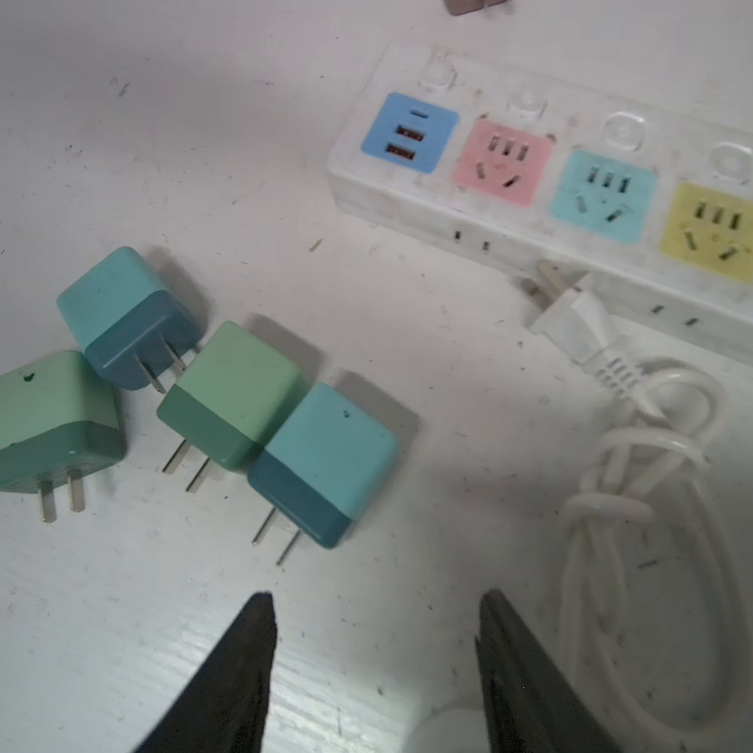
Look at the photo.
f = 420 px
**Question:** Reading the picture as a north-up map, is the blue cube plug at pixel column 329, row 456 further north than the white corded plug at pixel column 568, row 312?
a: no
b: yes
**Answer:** a

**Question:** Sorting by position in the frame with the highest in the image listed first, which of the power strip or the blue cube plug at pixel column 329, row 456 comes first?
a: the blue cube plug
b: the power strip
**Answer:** b

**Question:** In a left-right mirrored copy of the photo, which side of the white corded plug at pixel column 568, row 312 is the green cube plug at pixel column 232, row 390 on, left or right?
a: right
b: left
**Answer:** a

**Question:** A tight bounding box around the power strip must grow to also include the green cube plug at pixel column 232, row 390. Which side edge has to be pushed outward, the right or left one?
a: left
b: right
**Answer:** a

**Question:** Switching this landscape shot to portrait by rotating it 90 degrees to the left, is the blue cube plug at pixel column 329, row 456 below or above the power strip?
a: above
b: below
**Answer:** b

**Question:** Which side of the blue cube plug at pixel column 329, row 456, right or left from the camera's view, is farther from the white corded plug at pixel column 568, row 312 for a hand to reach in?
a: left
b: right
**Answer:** a

